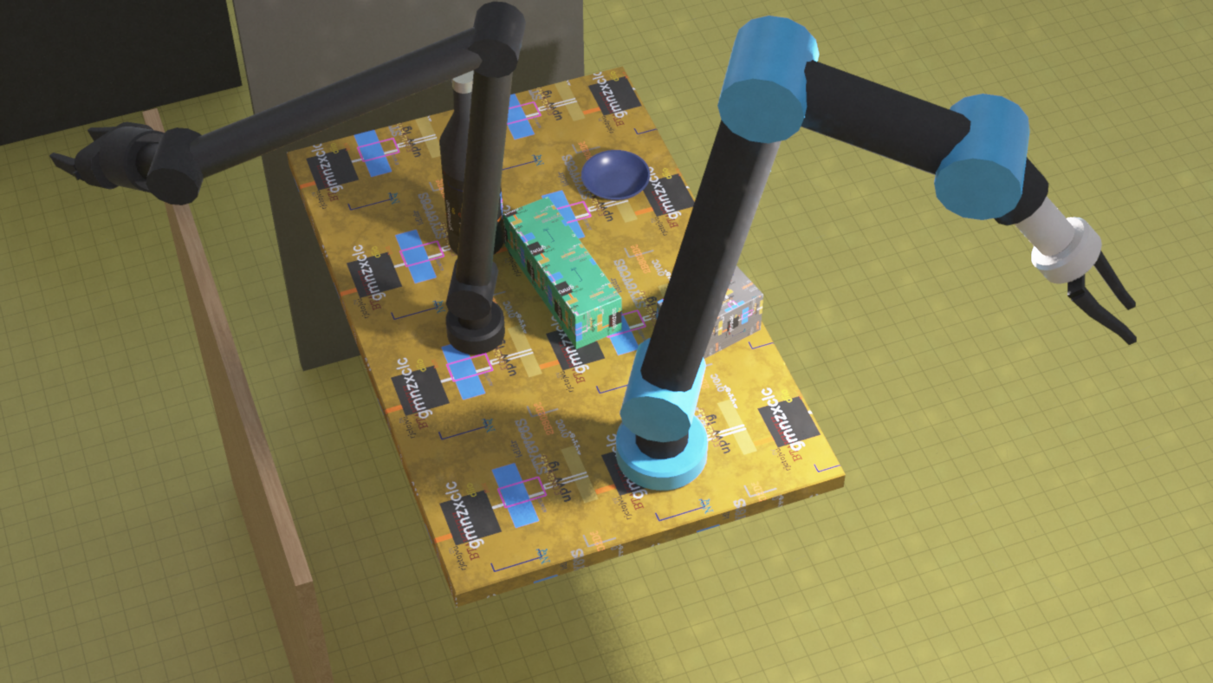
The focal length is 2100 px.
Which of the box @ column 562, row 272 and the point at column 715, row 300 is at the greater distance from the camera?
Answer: the box @ column 562, row 272
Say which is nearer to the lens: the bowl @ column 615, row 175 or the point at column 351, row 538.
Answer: the bowl @ column 615, row 175
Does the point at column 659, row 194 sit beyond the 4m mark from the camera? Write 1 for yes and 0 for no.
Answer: 0
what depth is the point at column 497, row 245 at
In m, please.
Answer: ~2.8m
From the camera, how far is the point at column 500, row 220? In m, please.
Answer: ~2.8m
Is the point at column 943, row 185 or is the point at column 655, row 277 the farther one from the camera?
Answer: the point at column 655, row 277
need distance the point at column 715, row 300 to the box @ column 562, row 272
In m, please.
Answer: ~0.4m
